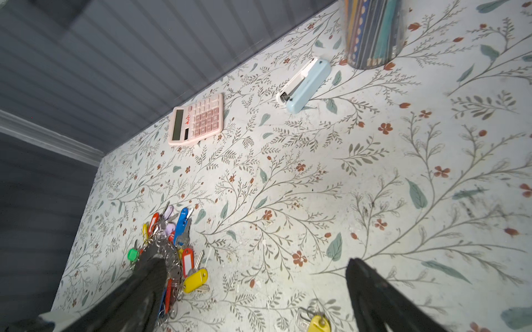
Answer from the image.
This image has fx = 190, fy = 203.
[request] Tapping the yellow-tagged key at <196, 279> on its left side as the camera sees it: will that move the yellow-tagged key at <196, 279> away from the yellow tag at <318, 319>?
[reply] No
[request] After rotating the image a quarter turn to the right, would the stapler at <294, 96> sit above or below the calculator at <196, 120>?
[reply] Below
[request] Suppose a robot labels objects in order along a horizontal pass, and the calculator at <196, 120> gets a later label than the yellow tag at <318, 319>. Did it start at the right or left?
[reply] Right
[request] Does `assert z(the calculator at <196, 120>) >= z(the yellow tag at <318, 319>)` pass, with z the distance along the camera's optical axis?
[reply] Yes
